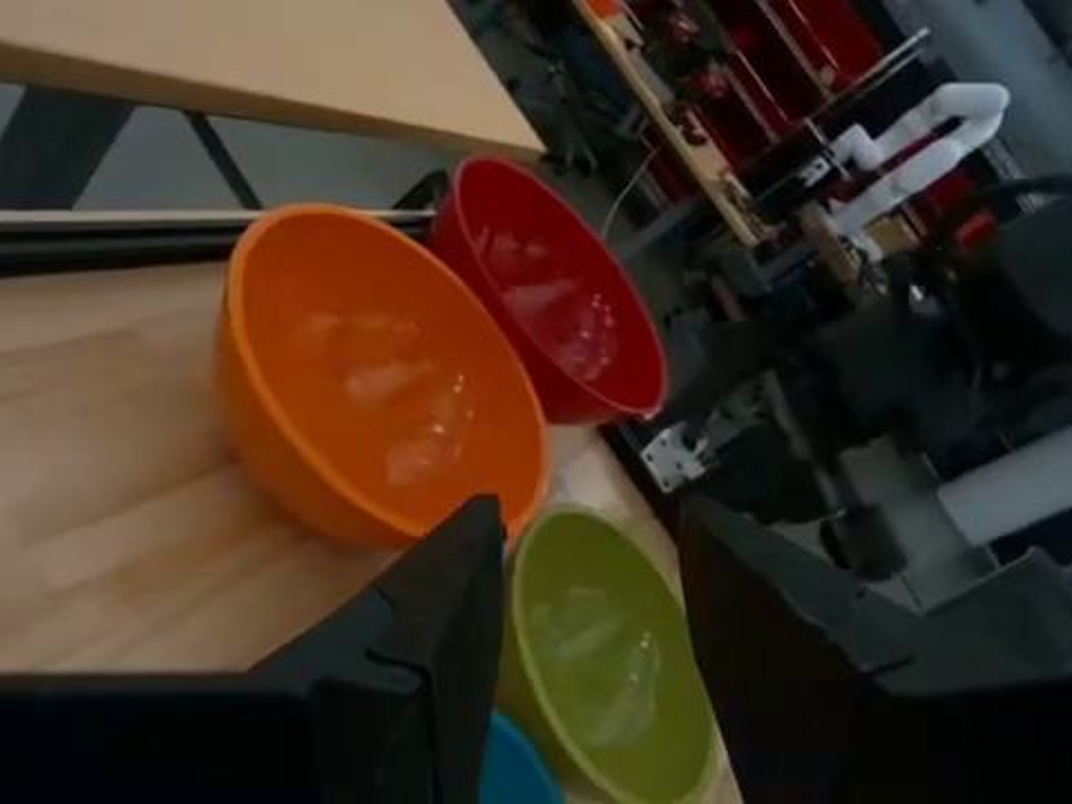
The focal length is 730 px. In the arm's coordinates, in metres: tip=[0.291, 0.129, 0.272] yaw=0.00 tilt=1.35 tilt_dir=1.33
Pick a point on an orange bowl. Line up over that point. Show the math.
Orange bowl: at (378, 391)
Going straight down, the gripper lands: below the image
Error right in the image ≈ 0.066 m
Error up in the image ≈ 0.306 m
Image right, in the arm's axes = (cos(yaw), sin(yaw)) = (cos(0.00), sin(0.00)) = (1.000, 0.000)
Image up, in the arm's axes = (-sin(yaw), cos(yaw)) = (0.000, 1.000)
Move = error right × image right + error up × image up = 0.066 × (1.000, 0.000) + 0.306 × (0.000, 1.000) = (0.066, 0.306) m
New position = tip + move = (0.291, 0.129) + (0.066, 0.306) = (0.357, 0.435) m
Distance to move = √(0.066² + 0.306²) = 0.313 m
Lined up already (within 0.02 m)? 0.313 ≥ 0.02, so no
